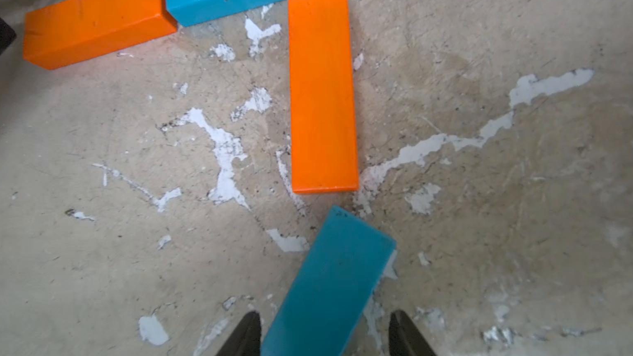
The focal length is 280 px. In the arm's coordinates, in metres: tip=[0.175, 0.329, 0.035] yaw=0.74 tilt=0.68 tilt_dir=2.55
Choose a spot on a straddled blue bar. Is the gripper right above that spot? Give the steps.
Straddled blue bar: at (324, 308)
Spot straight below the gripper: (331, 315)
Offset right in the image ~ -0.002 m
Offset up in the image ~ 0.002 m
Image right, in the arm's axes = (cos(yaw), sin(yaw)) = (cos(0.74), sin(0.74)) = (0.738, 0.674)
Image up, in the arm's axes = (-sin(yaw), cos(yaw)) = (-0.674, 0.738)
Move = offset right * image right + offset up * image up = -0.002 * (0.738, 0.674) + 0.002 * (-0.674, 0.738) = (-0.003, 0.000) m
Goal = tip + move = (0.175, 0.329) + (-0.003, 0.000) = (0.172, 0.329) m
Length of the move = sqrt((-0.003)**2 + 0.000**2) = 0.003 m
Lined up (within 0.02 m)? 0.003 < 0.02, so yes
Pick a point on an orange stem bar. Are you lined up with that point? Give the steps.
Orange stem bar: at (322, 90)
Spot straight below the gripper: (331, 315)
Offset right in the image ~ -0.004 m
Offset up in the image ~ 0.088 m
Image right, in the arm's axes = (cos(yaw), sin(yaw)) = (cos(0.74), sin(0.74)) = (0.738, 0.674)
Image up, in the arm's axes = (-sin(yaw), cos(yaw)) = (-0.674, 0.738)
Move = offset right * image right + offset up * image up = -0.004 * (0.738, 0.674) + 0.088 * (-0.674, 0.738) = (-0.062, 0.062) m
Goal = tip + move = (0.175, 0.329) + (-0.062, 0.062) = (0.113, 0.391) m
Length of the move = sqrt((-0.062)**2 + 0.062**2) = 0.088 m
Lined up (within 0.02 m)? 0.088 >= 0.02, so no
